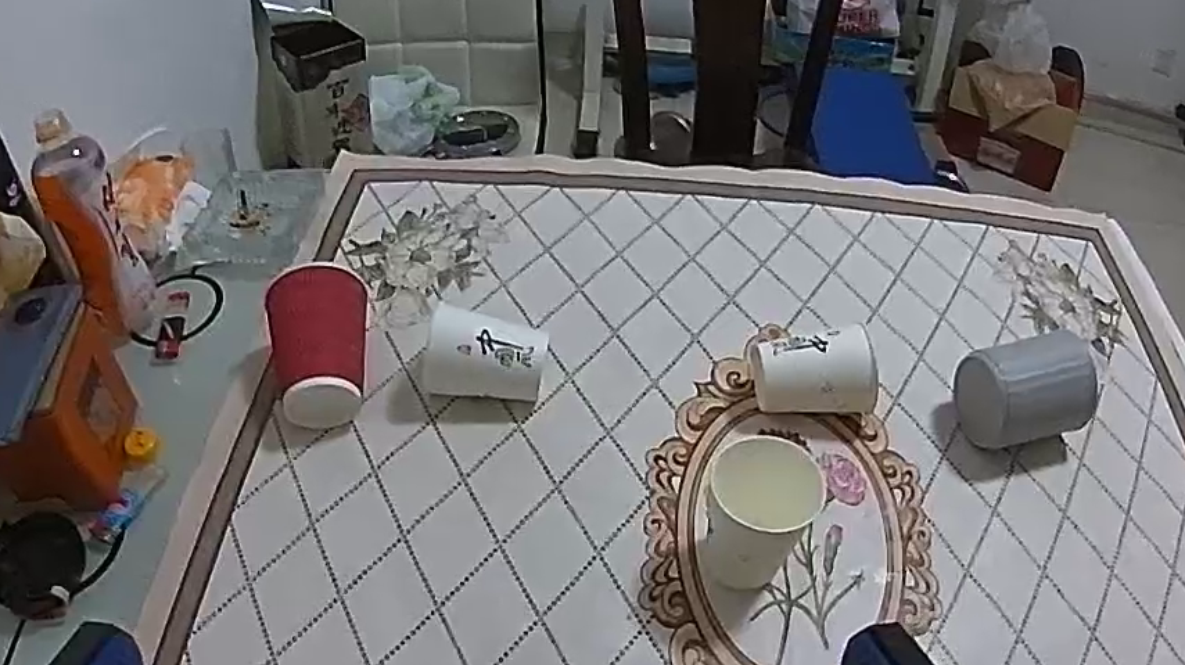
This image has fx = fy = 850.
What's the grasp width for the red cup at (x=318, y=345)? In cm, please.
Answer: 7.5 cm
Compute the norm of the vector from the grey cup at (x=1024, y=387) to the white printed cup at (x=814, y=366). In cm, please.
Answer: 17.1 cm
What is the maximum extent of the red cup at (x=318, y=345)? In cm, please.
Answer: 13.6 cm
As seen in the photo, which lies farther from the camera: the red cup at (x=318, y=345) or the cream paper cup at (x=761, y=529)?
Answer: the red cup
From this vantage point, how far off is the orange box? In cm, please.
Answer: 54.0 cm
How far is the cream paper cup at (x=761, y=529) away from the orange box at (x=51, y=410)? In cm, please.
Answer: 47.5 cm
